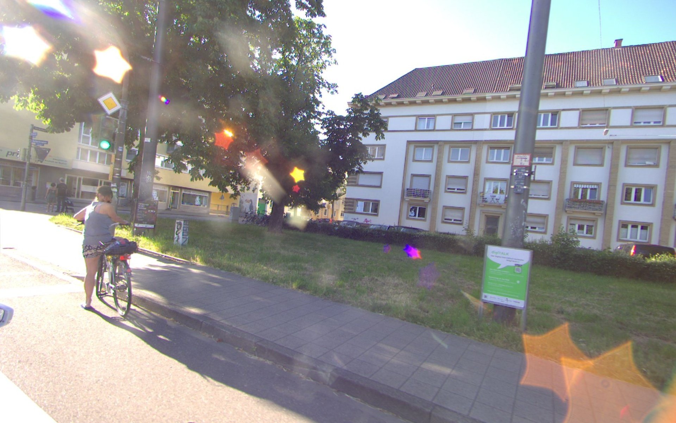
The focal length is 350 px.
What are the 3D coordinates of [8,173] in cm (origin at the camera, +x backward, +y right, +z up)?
(-3511, -3342, 457)

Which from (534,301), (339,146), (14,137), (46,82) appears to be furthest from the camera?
(14,137)

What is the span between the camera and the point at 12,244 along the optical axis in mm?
8047

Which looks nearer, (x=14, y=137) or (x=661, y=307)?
(x=661, y=307)

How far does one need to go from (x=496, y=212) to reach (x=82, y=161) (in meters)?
42.5

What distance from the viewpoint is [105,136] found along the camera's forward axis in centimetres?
1862

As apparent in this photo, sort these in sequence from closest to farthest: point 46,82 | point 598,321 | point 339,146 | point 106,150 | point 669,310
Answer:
1. point 598,321
2. point 669,310
3. point 46,82
4. point 339,146
5. point 106,150

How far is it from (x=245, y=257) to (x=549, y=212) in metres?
31.9

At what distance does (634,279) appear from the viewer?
1631 cm

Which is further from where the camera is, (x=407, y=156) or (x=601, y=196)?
(x=407, y=156)

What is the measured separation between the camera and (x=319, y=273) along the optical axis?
8034 mm

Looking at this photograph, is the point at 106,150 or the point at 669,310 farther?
the point at 106,150

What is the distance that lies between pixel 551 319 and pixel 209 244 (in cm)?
941

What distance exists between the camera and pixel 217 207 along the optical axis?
58238 mm

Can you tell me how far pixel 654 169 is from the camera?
28868 millimetres

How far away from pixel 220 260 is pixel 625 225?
40680mm

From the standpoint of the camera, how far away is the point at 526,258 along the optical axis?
536 centimetres

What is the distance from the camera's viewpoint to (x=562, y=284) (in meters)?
11.1

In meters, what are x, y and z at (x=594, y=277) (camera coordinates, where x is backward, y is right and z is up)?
(-15.76, 11.58, -2.48)

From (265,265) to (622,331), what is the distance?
7.34 m

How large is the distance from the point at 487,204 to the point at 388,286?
1180 inches

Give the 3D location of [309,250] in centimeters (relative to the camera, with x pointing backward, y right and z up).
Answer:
(-1386, -121, -112)

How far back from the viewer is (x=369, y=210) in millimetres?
40452
